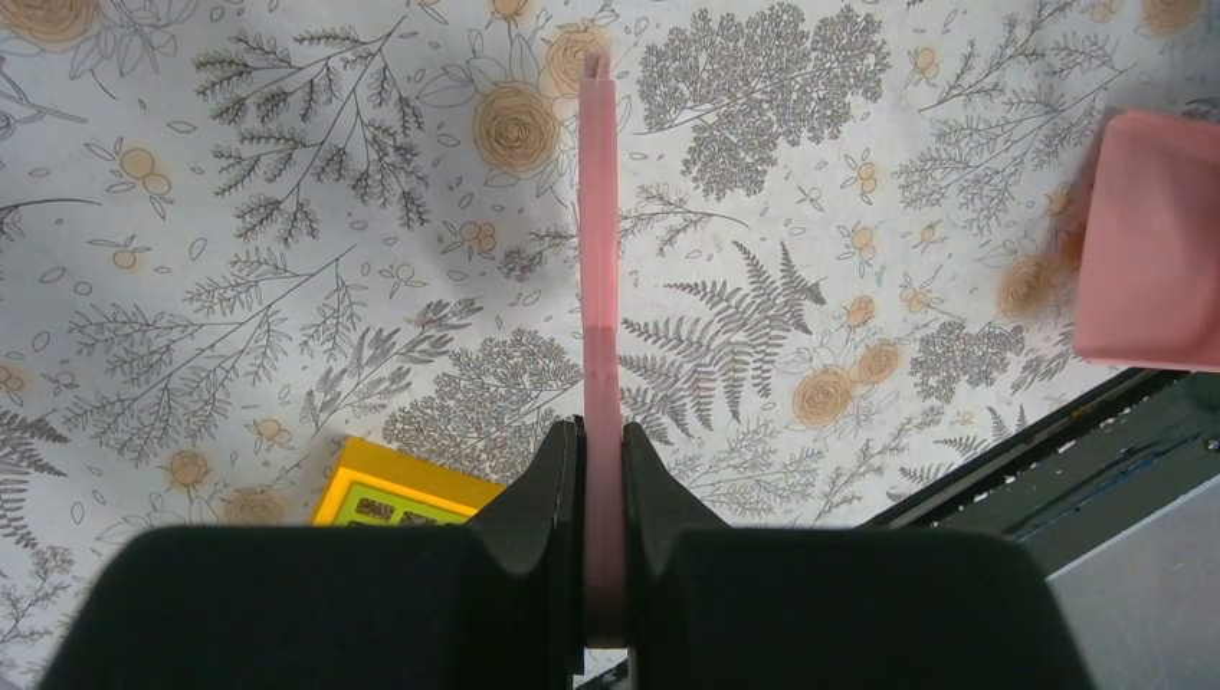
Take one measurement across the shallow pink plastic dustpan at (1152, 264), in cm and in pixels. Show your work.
Actual size ≈ 14.8 cm
Opposite edges: (1145, 366), (1164, 115)
Size in pixels = √((1164 - 1145)² + (366 - 115)²) = 252 px
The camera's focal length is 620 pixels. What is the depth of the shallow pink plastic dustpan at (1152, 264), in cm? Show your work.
Distance = focal length × actual size / size in pixels = 620 × 14.8 / 252 = 36.4 cm
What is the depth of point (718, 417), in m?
0.37
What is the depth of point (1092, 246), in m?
0.36
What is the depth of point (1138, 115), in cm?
35.2
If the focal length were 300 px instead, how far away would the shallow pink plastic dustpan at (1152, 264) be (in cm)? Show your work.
Distance = focal length × actual size / size in pixels = 300 × 14.8 / 252 = 17.6 cm
